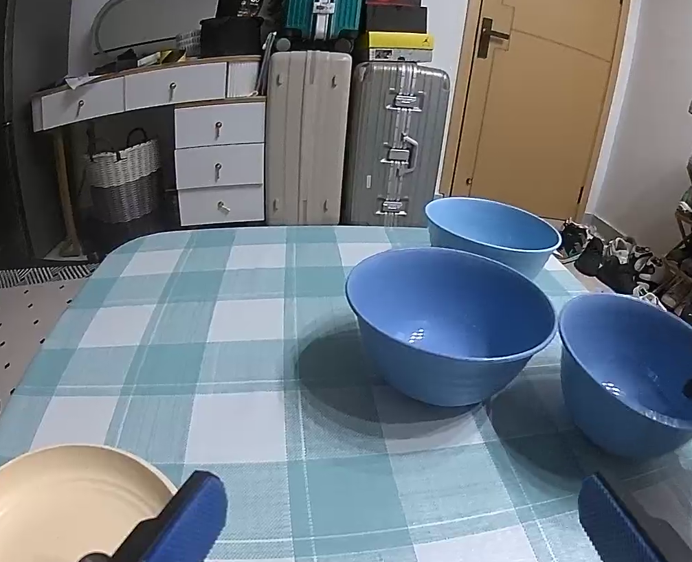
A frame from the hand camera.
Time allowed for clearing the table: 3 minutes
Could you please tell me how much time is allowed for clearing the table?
The time allowed for clearing the table is 3 minutes.
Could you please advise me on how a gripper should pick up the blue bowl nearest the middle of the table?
Grip it gently by the rim with one finger inside and one outside, then lift it straight up while keeping it level.
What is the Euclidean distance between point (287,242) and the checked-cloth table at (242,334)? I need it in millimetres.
I'd say 228 mm.
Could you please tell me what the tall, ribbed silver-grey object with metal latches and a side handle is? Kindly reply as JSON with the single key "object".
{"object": "suitcase"}
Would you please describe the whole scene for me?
A table covered with a teal and white checked cloth holds three blue bowls and part of a cream-coloured round dish. Behind it are a white desk with drawers, a woven basket, two upright suitcases with things stacked on top, and a closed tan door. Several shoes are gathered near the wall on the right.
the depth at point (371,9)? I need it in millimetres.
Looks like 1404 mm.
